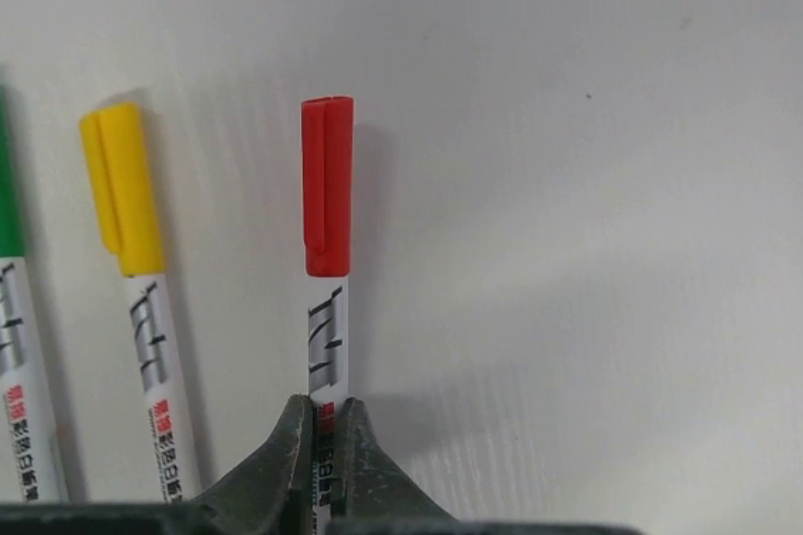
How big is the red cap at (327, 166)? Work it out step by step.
Real span ≈ 3.7 cm
Edges: (327, 97), (327, 276)
Span in pixels = 276 - 97 = 179 px
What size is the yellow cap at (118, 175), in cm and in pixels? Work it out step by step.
Real span ≈ 4.0 cm
Edges: (108, 108), (135, 275)
Span in pixels = sqrt((135 - 108)^2 + (275 - 108)^2) = 169 px
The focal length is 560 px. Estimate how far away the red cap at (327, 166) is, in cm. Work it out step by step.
Distance = focal length * real span / span in pixels = 560 * 3.7 / 179 = 11.6 cm
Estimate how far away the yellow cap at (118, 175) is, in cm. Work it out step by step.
Distance = focal length * real span / span in pixels = 560 * 4.0 / 169 = 13.3 cm
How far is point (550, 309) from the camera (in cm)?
16.7
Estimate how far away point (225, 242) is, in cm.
14.8
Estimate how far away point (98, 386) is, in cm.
14.7
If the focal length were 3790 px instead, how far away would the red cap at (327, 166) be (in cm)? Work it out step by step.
Distance = focal length * real span / span in pixels = 3790 * 3.7 / 179 = 78.3 cm
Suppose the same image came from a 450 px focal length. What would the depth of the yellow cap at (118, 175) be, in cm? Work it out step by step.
Distance = focal length * real span / span in pixels = 450 * 4.0 / 169 = 10.7 cm
